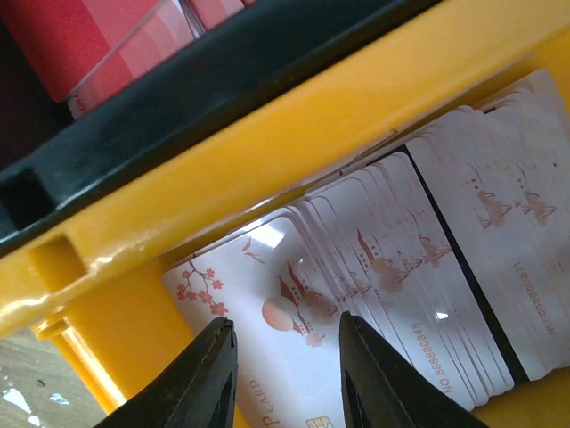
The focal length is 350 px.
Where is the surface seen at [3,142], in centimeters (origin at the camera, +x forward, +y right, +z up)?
(9.4, -7.7, 2.0)

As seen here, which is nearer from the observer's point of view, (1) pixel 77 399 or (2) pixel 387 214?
(2) pixel 387 214

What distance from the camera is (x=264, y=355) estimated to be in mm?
116

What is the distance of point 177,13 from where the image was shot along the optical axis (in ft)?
0.32

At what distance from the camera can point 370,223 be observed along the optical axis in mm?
104

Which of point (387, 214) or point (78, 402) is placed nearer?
point (387, 214)

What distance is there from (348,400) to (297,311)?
30 mm

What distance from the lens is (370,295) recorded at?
0.352 feet

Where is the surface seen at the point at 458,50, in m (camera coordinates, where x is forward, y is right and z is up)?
(0.039, 0.020, 0.019)

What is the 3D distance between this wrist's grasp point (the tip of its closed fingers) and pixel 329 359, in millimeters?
25

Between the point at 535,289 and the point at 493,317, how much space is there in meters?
0.01

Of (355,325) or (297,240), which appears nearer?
(355,325)

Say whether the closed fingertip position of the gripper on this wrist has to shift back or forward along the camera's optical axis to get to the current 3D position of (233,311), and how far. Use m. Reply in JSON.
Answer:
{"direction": "forward", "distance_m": 0.019}

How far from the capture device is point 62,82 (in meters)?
0.11

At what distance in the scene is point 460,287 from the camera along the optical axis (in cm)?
10.5

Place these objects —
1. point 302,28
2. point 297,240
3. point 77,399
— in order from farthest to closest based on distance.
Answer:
point 77,399
point 297,240
point 302,28

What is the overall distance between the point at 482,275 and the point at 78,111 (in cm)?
13.9

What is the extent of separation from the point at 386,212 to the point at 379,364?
0.05m

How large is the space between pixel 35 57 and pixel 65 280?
0.10 meters

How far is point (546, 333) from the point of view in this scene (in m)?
0.11

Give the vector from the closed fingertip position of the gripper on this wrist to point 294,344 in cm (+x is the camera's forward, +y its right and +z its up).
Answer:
(1.7, 0.2, -0.9)

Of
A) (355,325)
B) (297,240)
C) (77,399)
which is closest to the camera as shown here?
(355,325)

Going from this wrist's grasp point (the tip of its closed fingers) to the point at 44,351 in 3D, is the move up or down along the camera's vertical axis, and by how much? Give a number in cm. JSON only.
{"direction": "down", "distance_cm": 2.3}

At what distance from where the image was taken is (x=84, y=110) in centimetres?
11.3

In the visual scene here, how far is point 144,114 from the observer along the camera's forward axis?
0.144ft

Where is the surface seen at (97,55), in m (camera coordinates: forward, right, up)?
(0.107, -0.058, 0.049)

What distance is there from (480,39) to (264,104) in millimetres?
26
